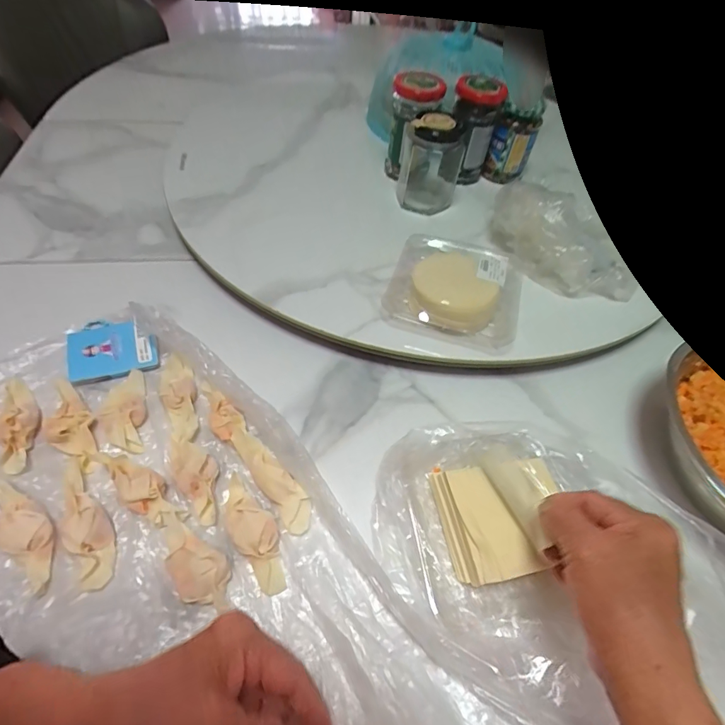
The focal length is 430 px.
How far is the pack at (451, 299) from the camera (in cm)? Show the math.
Opposite edges: (392, 274), (518, 311)
Physical size ≈ 13.7 cm
Size in pixels = √((518 - 392)² + (311 - 274)²) = 131 px
Depth = focal length × physical size / size in pixels = 430 × 13.7 / 131 = 45.0 cm
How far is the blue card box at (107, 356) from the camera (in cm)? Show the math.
Opposite edges: (66, 356), (157, 341)
Physical size ≈ 8.8 cm
Size in pixels = √((157 - 66)² + (356 - 341)²) = 92 px
Depth = focal length × physical size / size in pixels = 430 × 8.8 / 92 = 41.1 cm
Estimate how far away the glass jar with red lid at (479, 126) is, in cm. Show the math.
Opposite edges: (483, 75), (472, 183)
Physical size ≈ 14.4 cm
Size in pixels = √((483 - 472)² + (183 - 75)²) = 109 px
Depth = focal length × physical size / size in pixels = 430 × 14.4 / 109 = 56.8 cm
